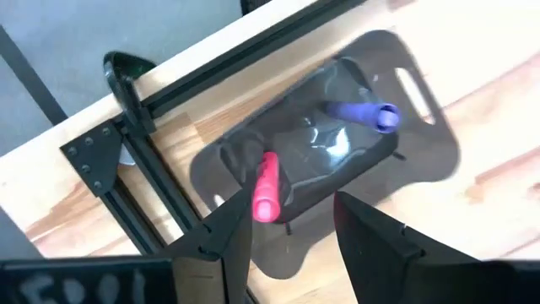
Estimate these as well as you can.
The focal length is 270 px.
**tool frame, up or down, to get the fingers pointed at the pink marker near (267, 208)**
down

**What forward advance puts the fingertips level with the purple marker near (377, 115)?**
roughly 7.5 centimetres

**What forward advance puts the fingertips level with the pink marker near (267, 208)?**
roughly 6.3 centimetres

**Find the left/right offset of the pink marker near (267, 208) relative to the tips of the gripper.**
left: 1.4 centimetres

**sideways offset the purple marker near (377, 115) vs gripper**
right: 5.6 centimetres

